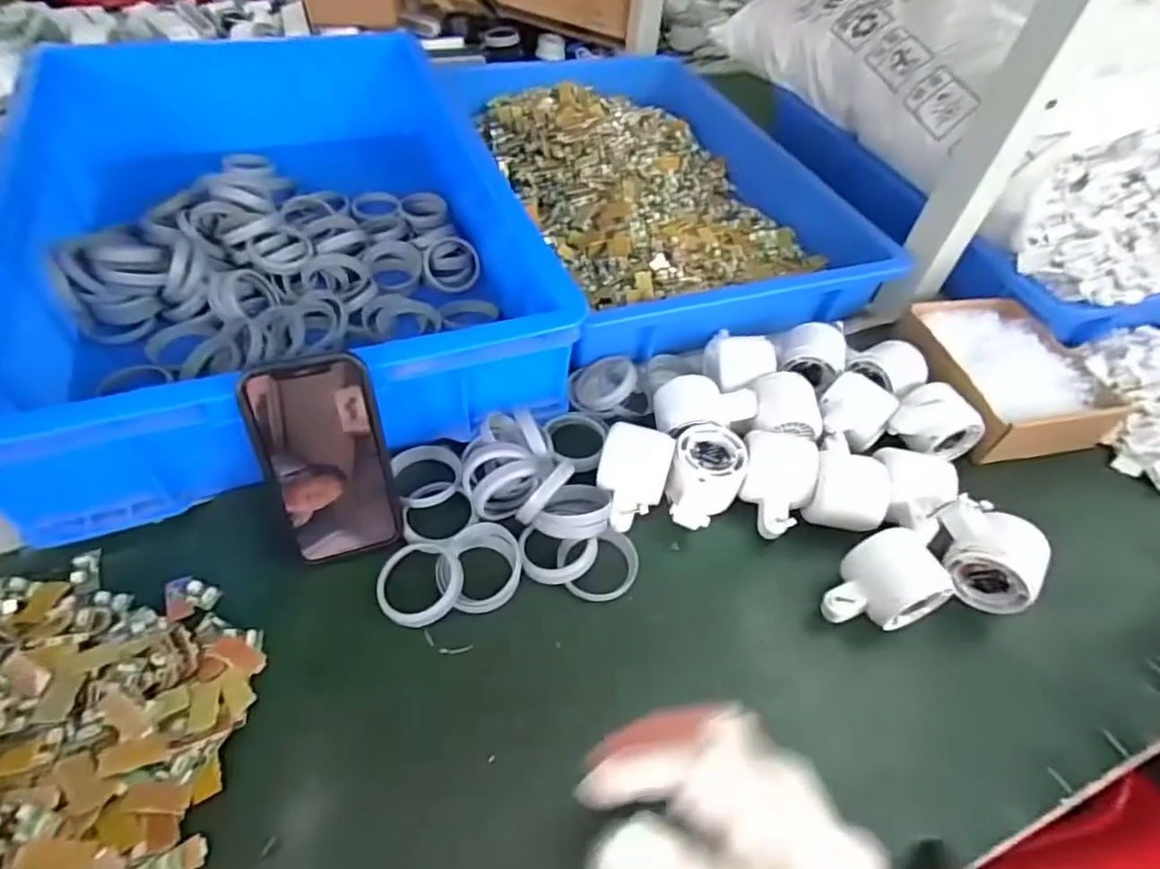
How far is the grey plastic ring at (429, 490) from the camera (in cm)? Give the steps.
Edge pixels: (392, 473), (462, 473)
Real size parallel to the image plane ~ 5.5 cm
Apparent size = 462 - 392 = 70 px
Focal length ~ 620 px
Distance = focal length * real size / apparent size = 620 * 5.5 / 70 = 48.7 cm
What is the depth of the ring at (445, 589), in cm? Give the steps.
Edge pixels: (375, 585), (463, 585)
Real size parallel to the image plane ~ 6.1 cm
Apparent size = 463 - 375 = 88 px
Distance = focal length * real size / apparent size = 620 * 6.1 / 88 = 43.0 cm
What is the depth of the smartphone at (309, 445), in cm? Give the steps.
Edge pixels: (296, 361), (345, 556)
Real size parallel to the image plane ~ 13.5 cm
Apparent size = sqrt((345 - 296)**2 + (556 - 361)**2) = 201 px
Distance = focal length * real size / apparent size = 620 * 13.5 / 201 = 41.6 cm
